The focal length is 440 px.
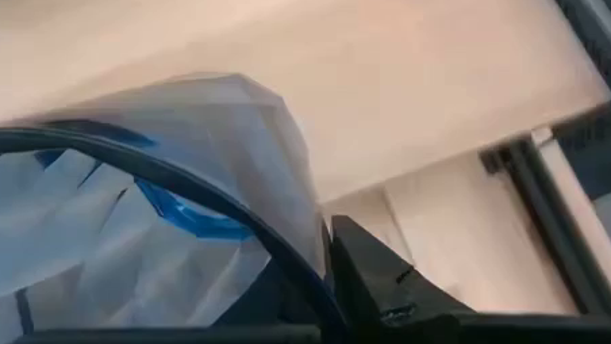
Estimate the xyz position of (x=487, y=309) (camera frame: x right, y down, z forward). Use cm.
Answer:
(13.4, 10.2, 33.9)

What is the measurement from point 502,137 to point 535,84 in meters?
0.033

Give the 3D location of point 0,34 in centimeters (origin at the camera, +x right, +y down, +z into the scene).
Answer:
(-18.4, -8.3, 24.7)

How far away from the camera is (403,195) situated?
361 millimetres

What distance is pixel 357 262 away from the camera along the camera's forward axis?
0.263 ft

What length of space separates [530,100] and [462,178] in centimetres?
14.3

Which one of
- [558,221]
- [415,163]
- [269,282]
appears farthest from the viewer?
[558,221]

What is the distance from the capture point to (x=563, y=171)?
13.84 inches

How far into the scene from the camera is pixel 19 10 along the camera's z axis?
25.0 centimetres

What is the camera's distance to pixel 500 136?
0.734 feet

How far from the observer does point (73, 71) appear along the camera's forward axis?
240 mm

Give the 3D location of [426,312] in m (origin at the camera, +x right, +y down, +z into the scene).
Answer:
(0.017, 0.020, 0.064)

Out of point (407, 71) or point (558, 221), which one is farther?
point (558, 221)

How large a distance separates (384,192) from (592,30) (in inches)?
7.14

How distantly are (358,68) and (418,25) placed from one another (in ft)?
0.132

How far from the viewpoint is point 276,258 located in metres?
0.081

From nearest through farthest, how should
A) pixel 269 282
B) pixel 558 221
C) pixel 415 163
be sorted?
pixel 269 282 → pixel 415 163 → pixel 558 221

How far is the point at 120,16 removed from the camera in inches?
9.70

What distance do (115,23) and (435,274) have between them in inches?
11.24

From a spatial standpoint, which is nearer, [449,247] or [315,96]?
[315,96]

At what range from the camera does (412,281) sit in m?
0.073

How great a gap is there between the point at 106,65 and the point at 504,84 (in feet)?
0.707
